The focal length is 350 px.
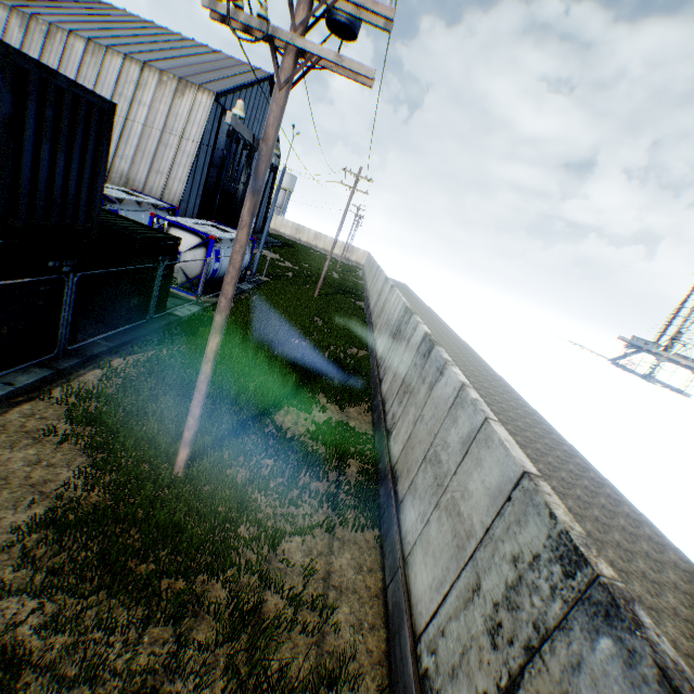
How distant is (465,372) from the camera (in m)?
23.5

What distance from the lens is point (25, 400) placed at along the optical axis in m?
7.19

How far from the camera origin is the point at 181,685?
4.01 meters

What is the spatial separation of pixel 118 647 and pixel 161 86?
115ft

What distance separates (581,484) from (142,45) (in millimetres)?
44034

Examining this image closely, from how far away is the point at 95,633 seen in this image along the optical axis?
424 centimetres

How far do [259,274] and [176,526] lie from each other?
24.1m

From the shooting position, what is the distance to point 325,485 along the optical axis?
8180 millimetres

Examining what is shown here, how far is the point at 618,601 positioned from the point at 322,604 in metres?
4.19

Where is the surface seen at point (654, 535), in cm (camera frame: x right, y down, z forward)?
(1060, 649, 1196)

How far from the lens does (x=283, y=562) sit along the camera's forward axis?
233 inches

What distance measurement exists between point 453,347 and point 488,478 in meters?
26.9

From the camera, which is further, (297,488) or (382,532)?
(297,488)

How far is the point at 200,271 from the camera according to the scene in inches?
643

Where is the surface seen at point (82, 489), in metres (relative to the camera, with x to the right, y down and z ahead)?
(-4.39, 2.37, 5.77)

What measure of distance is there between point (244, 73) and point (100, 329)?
3441cm

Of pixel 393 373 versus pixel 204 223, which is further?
pixel 204 223

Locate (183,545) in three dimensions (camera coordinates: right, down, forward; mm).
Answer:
(-2522, 3076, 5363)

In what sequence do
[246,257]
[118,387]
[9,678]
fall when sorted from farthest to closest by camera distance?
[246,257] > [118,387] > [9,678]

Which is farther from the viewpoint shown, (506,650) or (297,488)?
(297,488)

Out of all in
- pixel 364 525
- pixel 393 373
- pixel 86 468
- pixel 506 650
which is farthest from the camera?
pixel 393 373

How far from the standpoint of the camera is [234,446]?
7.93 metres

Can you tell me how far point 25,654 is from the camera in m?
3.82
